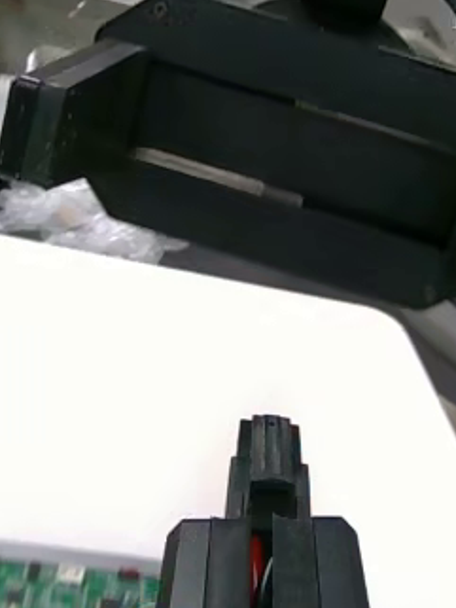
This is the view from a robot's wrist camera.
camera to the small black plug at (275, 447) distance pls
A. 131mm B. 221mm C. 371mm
A. 131mm
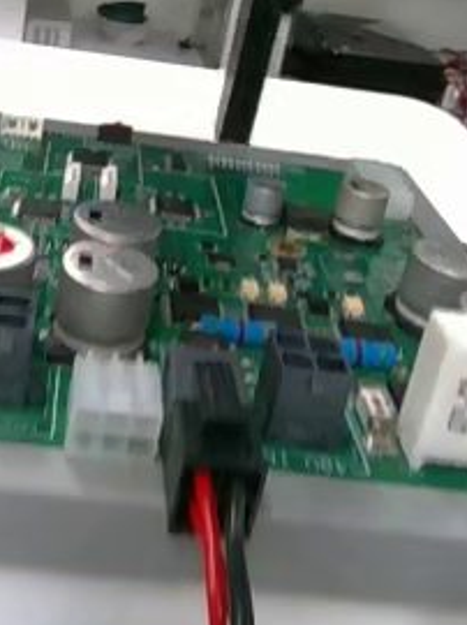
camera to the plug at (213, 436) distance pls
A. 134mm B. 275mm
A. 134mm
